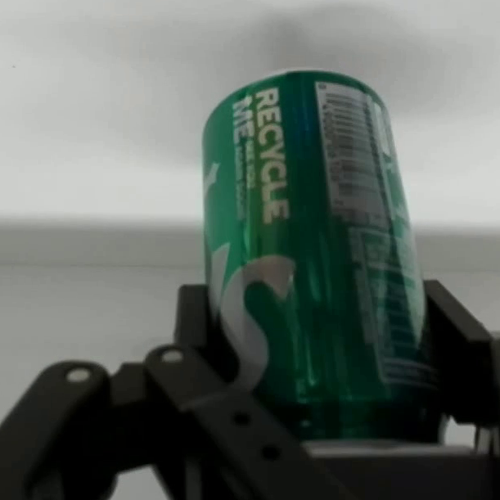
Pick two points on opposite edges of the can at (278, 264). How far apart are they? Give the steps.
Actual size ≈ 5.3 cm
Edges: (205, 274), (414, 248)
Apparent size = √((414 − 205)² + (274 − 248)²) = 211 px
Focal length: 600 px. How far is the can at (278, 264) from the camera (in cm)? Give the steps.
Depth = focal length × actual size / apparent size = 600 × 5.3 / 211 = 15.1 cm
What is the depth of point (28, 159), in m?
0.336
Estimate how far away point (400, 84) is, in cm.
28.0
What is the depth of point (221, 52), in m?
0.260
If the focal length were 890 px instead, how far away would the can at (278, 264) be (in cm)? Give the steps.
Depth = focal length × actual size / apparent size = 890 × 5.3 / 211 = 22.4 cm
